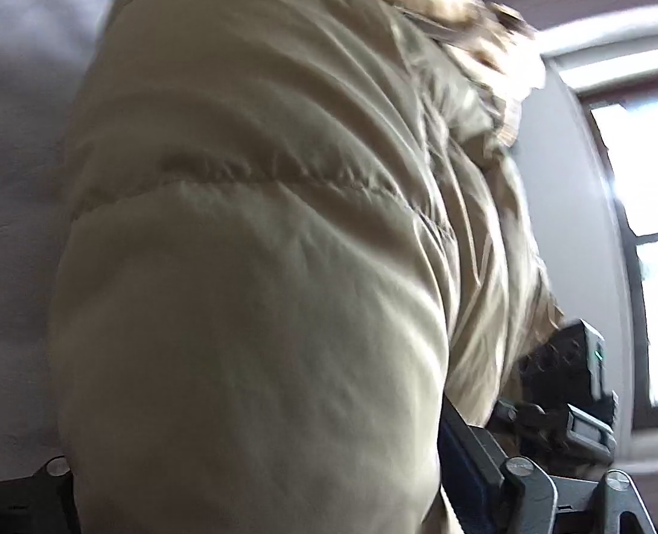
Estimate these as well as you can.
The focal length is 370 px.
What is the true 3D distance from the point at (110, 401) to the point at (386, 128)? Roughly is fine. around 0.10 m
I want to know how far the point at (386, 128) is from the camera. Roughly is fine. around 0.10 m
What is the distance between the camera and the point at (110, 401)? Roughly is fine. around 0.06 m
